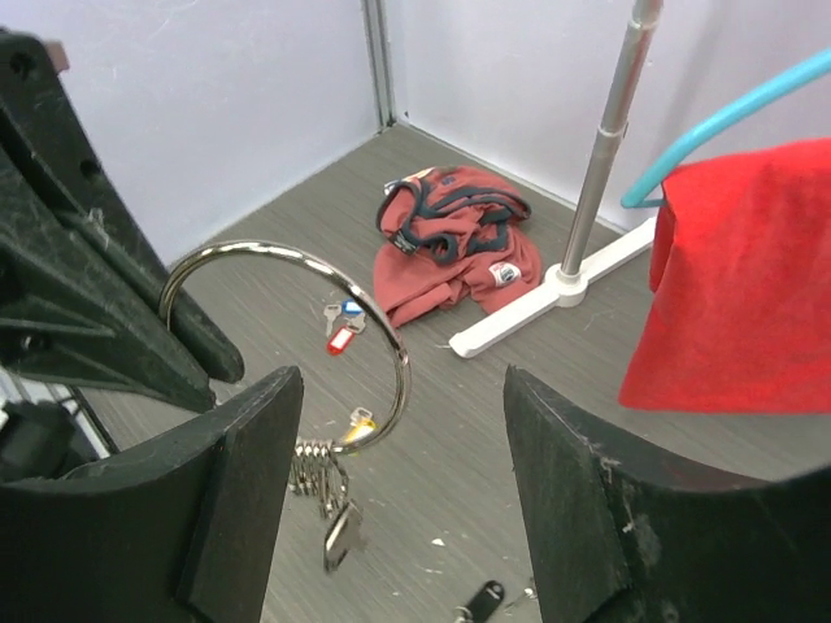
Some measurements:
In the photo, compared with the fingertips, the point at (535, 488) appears lower.
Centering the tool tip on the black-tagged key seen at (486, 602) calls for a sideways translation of 3 in right.
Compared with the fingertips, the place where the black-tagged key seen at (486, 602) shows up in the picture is lower.
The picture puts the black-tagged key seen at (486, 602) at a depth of 19 in.
